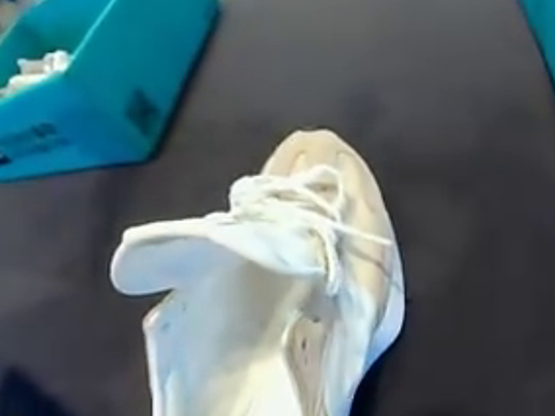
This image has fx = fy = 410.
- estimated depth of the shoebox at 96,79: 354 mm.
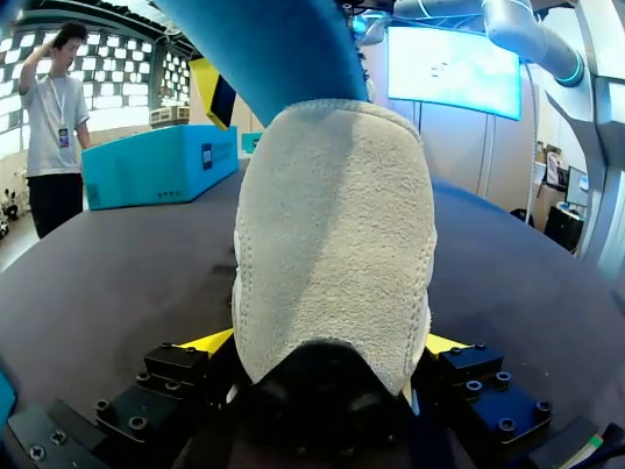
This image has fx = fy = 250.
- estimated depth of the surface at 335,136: 70 mm.
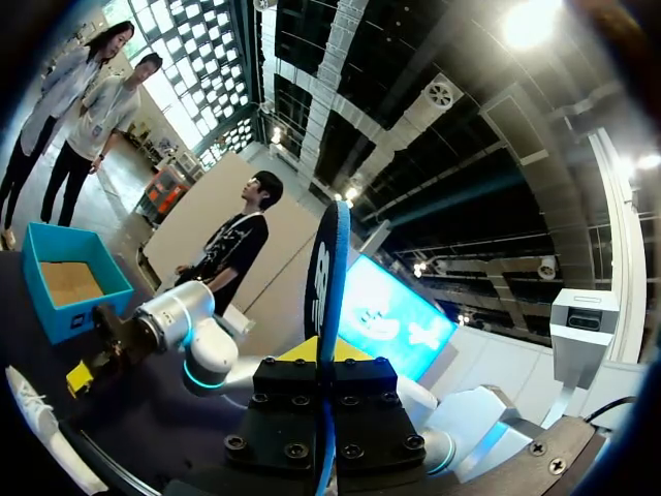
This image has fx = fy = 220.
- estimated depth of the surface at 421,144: 3612 mm.
